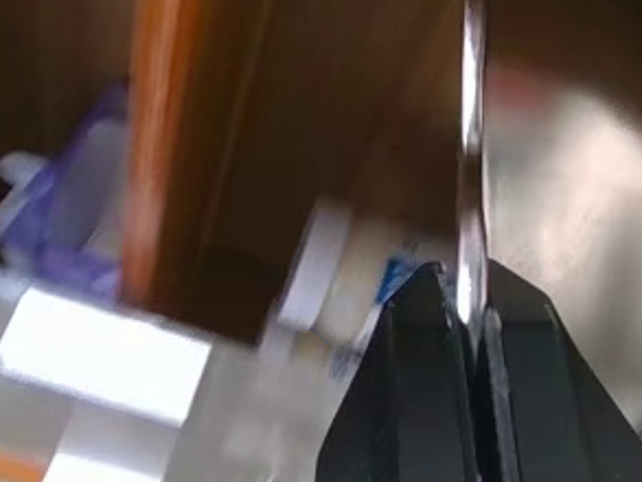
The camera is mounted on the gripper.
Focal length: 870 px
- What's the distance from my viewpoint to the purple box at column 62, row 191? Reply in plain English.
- Maybe 0.459 meters.
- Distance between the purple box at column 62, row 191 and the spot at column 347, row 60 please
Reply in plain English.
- I'd say 0.184 meters.
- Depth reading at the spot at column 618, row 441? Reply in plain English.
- Estimated at 0.076 meters.
